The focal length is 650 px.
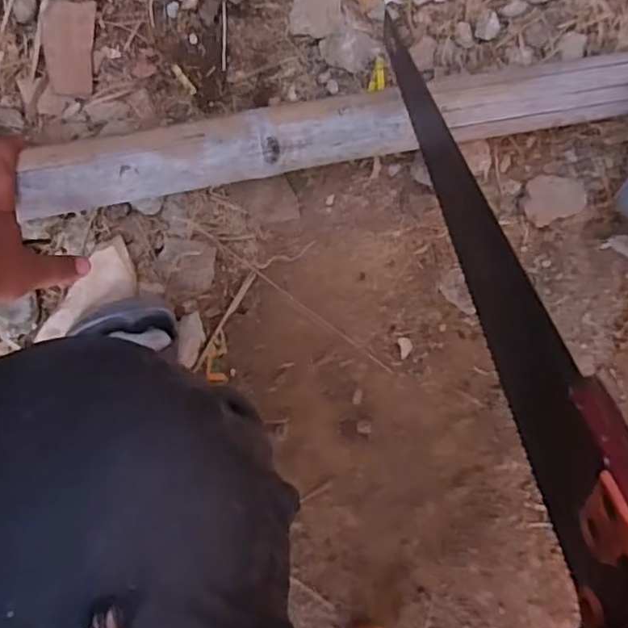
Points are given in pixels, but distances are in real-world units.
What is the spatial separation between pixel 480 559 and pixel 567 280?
30.6cm

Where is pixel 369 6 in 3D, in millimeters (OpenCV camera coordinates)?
(55, -310, 613)

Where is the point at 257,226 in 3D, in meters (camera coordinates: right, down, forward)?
(-0.058, -0.089, 0.626)

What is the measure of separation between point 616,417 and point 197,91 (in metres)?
0.473

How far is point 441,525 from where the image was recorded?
0.723 m

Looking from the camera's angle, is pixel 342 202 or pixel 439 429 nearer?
pixel 342 202

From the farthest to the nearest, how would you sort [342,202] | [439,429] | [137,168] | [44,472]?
[439,429] → [342,202] → [137,168] → [44,472]

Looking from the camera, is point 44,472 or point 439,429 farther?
point 439,429

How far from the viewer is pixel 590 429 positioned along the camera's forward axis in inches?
13.17

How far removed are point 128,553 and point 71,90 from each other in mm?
491

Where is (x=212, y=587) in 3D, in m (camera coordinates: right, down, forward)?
(-0.038, 0.094, 0.248)

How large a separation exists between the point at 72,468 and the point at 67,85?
469 mm

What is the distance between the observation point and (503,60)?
655mm

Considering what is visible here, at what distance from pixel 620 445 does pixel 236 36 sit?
1.645 feet

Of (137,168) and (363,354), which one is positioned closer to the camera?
(137,168)

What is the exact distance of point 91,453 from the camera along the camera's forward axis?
0.227 m

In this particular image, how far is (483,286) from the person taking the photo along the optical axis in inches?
17.79

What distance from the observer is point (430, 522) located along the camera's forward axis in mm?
717

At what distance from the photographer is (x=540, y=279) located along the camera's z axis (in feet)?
2.317

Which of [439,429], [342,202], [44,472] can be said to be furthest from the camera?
[439,429]

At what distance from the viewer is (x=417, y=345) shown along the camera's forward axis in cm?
70.3

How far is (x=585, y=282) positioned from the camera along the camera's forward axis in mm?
713

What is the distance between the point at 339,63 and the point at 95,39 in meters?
0.244
